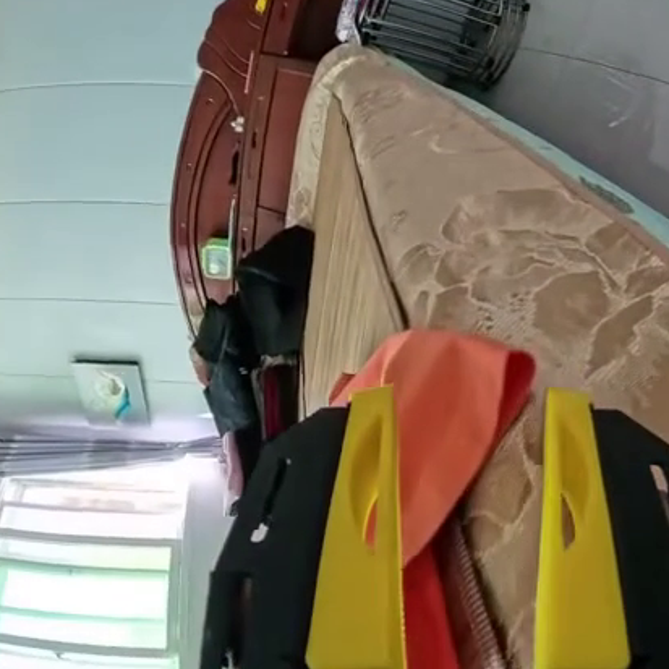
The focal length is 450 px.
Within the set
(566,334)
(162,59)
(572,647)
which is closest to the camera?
(572,647)

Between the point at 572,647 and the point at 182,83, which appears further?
the point at 182,83

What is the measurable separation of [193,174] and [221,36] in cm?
65.0

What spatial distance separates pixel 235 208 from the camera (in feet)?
7.183

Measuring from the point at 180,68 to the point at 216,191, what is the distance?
0.647 meters

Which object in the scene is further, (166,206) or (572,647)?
(166,206)

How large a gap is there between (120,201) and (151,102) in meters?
0.550

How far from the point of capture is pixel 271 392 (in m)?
2.003

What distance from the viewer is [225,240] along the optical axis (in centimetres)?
238.2

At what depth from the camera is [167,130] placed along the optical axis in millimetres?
2236

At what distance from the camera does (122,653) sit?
2323 millimetres

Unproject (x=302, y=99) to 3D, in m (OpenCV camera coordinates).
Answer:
(-0.182, -0.981, 1.848)

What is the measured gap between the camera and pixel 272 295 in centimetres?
182.8

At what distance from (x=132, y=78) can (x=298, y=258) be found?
4.427 ft

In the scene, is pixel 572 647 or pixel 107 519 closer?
pixel 572 647

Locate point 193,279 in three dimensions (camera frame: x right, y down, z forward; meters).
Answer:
(-0.779, -0.310, 2.525)

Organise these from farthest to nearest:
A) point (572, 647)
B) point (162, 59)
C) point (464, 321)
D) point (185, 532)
1. point (185, 532)
2. point (162, 59)
3. point (464, 321)
4. point (572, 647)

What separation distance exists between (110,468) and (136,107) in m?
2.463

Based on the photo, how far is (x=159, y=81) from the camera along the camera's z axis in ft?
6.859

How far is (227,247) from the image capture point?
238.6 cm

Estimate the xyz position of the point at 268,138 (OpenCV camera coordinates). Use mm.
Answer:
(-323, -854, 1971)

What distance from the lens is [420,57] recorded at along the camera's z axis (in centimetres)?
170.8

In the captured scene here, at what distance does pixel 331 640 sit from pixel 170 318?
3.006m
